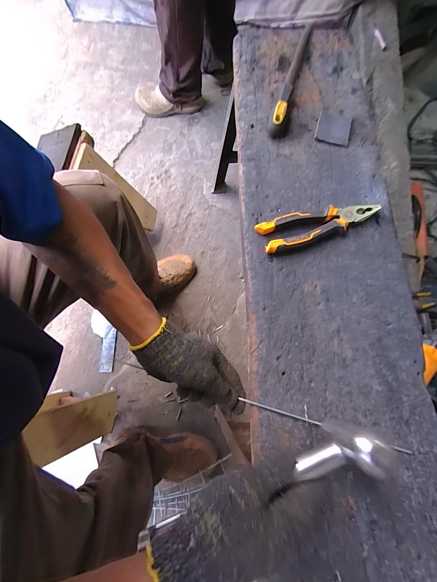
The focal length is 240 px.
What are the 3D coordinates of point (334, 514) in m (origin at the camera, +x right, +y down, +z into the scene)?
(0.144, 0.276, 0.297)

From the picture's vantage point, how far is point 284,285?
0.368 metres

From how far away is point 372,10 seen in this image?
916 millimetres

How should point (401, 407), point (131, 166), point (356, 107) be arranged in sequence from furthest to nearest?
1. point (131, 166)
2. point (356, 107)
3. point (401, 407)

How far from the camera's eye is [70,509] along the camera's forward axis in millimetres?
305

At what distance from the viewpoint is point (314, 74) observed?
1.549 ft

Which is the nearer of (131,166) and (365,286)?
(365,286)

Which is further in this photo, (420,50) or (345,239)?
(420,50)

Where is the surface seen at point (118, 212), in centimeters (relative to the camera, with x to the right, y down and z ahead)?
(-14.9, -11.8, 35.9)

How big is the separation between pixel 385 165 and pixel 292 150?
56.9 centimetres

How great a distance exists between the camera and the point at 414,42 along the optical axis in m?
1.351

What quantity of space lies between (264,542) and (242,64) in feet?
2.368

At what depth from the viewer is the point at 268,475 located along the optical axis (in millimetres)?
230

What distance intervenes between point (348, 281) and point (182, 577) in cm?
37.2

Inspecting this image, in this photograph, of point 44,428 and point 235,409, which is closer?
point 235,409

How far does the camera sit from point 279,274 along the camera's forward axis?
373 millimetres

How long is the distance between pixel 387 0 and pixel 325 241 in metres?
1.286

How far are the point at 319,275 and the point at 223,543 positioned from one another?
325 millimetres

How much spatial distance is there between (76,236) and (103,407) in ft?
1.693

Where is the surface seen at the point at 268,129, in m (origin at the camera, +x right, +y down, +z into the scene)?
(0.089, -0.287, 0.428)

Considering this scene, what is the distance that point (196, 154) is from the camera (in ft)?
2.968

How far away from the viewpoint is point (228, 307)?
0.785 m

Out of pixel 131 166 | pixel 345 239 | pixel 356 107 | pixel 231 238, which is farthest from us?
pixel 131 166
